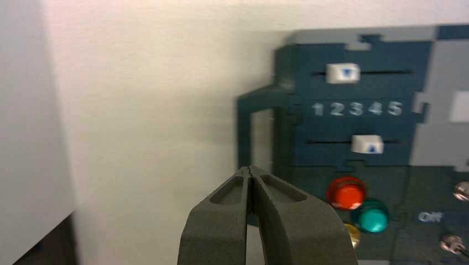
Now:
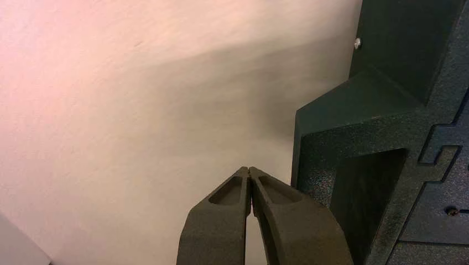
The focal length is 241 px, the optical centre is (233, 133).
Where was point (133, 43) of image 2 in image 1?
[290, 25]
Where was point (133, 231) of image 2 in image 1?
[194, 182]
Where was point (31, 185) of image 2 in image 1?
[127, 115]
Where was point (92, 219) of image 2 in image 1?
[161, 162]
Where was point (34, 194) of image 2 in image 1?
[124, 124]
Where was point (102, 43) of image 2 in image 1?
[270, 19]
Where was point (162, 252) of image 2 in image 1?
hidden
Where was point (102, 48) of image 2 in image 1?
[269, 21]
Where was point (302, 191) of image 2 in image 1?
on the gripper
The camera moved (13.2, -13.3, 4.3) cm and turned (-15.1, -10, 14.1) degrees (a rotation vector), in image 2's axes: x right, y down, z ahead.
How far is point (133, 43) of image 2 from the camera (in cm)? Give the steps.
In image 1: (290, 25)
Lens distortion: small
Without the rotation = (290, 25) rotated by (15.1, 10, -14.1) degrees = (307, -93)
Disparity in x = 307 - 133 = 174 px
Pixels from centre = 307 - 233 = 74 px
Depth = (focal length * move right - pixels from centre * move ahead) / disparity = (241 * 13.2 - 74 * 4.3) / 174 = (3181.2 - 318.2) / 174 = 2863 / 174 = 16.5 cm
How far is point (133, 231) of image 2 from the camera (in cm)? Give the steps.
In image 1: (194, 182)
Lens distortion: small
Without the rotation = (194, 182) rotated by (15.1, 10, -14.1) degrees = (242, 121)
Disparity in y = 121 - 231 = -110 px
Pixels from centre = 121 - 133 = -12 px
Depth = (focal length * move down - pixels from centre * move ahead) / disparity = (241 * (-13.3) - (-12) * 4.3) / (-110) = (-3205.3 - (-51.6)) / (-110) = -3153.7 / (-110) = 28.7 cm
